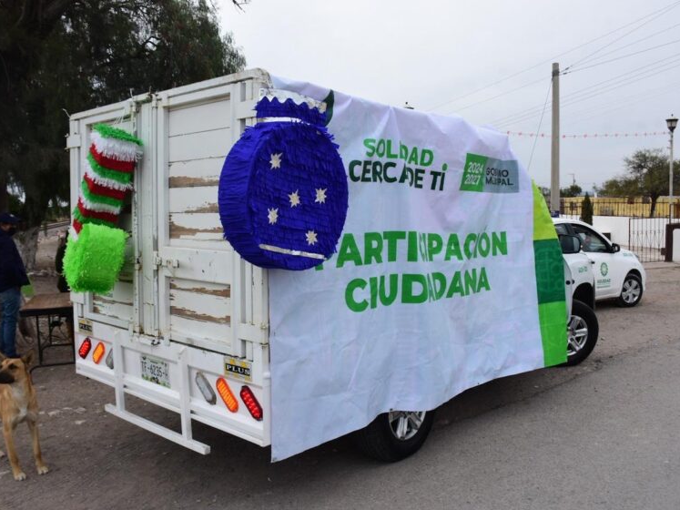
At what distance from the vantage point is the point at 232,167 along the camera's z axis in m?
3.09

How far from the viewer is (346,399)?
12.7 ft

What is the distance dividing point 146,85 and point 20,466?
24.6 feet

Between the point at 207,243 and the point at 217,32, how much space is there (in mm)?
9095

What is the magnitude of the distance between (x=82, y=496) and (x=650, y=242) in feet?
85.1

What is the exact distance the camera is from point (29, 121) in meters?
7.52

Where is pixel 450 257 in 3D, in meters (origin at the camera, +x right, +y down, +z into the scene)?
(0.87, 0.02, 4.78)

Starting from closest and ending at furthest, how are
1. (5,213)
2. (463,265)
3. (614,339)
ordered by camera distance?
(463,265) < (5,213) < (614,339)

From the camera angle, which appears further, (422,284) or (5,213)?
(5,213)

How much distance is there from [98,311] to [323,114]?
2.44 m

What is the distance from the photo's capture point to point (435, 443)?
15.8 feet

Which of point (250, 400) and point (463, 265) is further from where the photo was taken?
point (463, 265)

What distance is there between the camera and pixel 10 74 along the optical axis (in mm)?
7251

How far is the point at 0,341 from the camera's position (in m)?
6.86

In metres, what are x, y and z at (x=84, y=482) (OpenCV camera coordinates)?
(-1.75, 1.55, 4.19)

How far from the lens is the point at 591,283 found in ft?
25.7

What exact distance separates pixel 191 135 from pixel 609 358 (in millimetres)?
5998

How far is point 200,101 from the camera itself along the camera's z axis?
378cm

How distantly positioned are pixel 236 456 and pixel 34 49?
5.53 meters

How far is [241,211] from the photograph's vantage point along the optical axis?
3.02 meters

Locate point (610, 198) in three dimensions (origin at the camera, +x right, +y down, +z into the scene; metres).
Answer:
(18.33, -3.80, 40.71)

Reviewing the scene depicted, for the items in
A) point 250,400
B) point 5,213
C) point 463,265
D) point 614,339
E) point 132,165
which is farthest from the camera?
point 614,339
